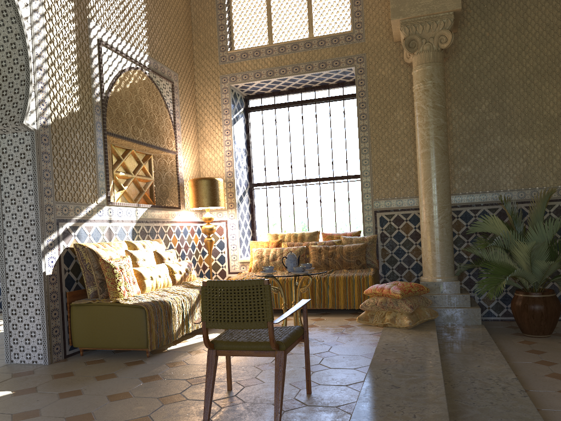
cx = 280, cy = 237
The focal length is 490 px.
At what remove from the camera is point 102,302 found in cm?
661

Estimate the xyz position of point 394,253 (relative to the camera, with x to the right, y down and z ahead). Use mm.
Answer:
(2348, 329, 10020)

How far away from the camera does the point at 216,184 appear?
32.9 feet

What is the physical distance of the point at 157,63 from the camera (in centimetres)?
957

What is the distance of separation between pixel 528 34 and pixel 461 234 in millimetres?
3986

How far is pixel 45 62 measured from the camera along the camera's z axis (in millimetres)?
6647

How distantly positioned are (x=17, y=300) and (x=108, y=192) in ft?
7.11

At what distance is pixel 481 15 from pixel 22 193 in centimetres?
877

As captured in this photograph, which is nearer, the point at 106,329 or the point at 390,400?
the point at 390,400

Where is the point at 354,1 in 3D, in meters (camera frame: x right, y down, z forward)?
(1.55, -4.92, 10.12)

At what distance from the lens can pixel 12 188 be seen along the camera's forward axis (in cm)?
650

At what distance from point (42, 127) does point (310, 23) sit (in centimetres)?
649

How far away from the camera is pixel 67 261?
6877mm

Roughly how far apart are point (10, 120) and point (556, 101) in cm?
922

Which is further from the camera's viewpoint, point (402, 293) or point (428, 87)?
point (428, 87)

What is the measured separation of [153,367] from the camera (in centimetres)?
605

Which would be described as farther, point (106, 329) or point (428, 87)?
point (428, 87)

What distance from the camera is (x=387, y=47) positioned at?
9.96 m

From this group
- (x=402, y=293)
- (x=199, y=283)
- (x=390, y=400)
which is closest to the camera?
(x=390, y=400)

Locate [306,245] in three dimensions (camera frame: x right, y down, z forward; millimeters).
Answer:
(536, 170, 10000)

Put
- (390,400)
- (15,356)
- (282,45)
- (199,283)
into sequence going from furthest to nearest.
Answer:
(282,45) > (199,283) > (15,356) > (390,400)

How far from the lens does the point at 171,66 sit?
10.1 metres

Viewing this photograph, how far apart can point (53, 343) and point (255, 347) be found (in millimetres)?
3683
